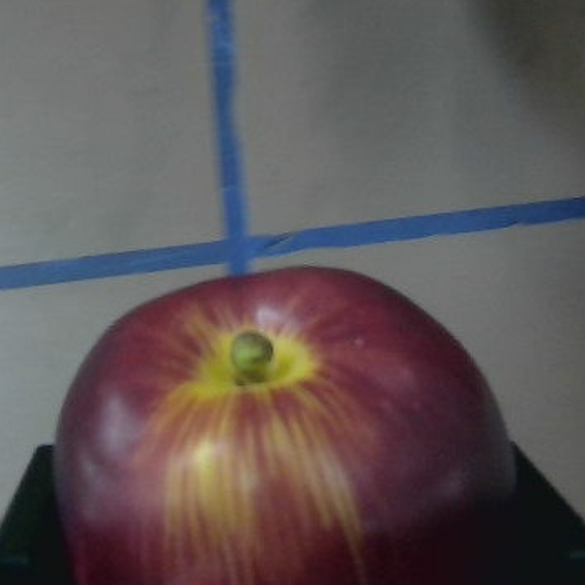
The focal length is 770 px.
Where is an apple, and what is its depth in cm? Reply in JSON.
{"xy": [271, 431], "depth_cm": 11.8}
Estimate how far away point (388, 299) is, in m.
0.144
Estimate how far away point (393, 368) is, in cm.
12.7
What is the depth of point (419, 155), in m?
0.321
